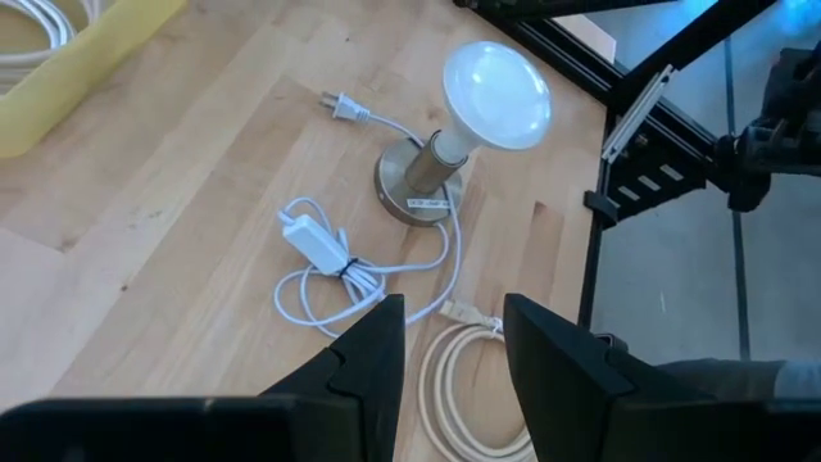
<question>Estimate the lamp's position minus the fingertip point, component-wise along the camera axes x forward, y left, z up, in mm.</question>
<answer>(199, -52, 124)</answer>
